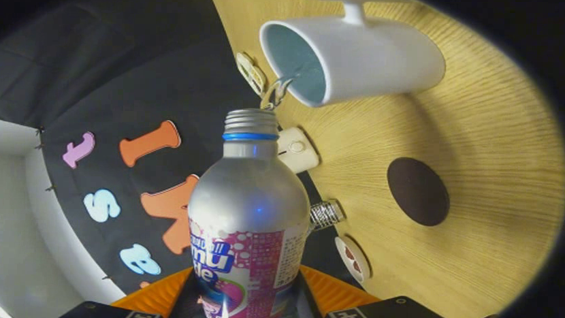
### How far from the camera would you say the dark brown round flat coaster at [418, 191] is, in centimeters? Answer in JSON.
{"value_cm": 20.0}

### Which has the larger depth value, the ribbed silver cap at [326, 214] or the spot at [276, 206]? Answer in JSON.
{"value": "ribbed silver cap at [326, 214]"}

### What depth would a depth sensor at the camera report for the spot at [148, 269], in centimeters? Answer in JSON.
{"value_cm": 73.8}

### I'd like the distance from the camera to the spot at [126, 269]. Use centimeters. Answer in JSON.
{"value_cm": 75.5}

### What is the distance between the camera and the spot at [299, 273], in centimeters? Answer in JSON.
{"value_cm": 12.0}

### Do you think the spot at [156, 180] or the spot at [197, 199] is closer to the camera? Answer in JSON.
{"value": "spot at [197, 199]"}

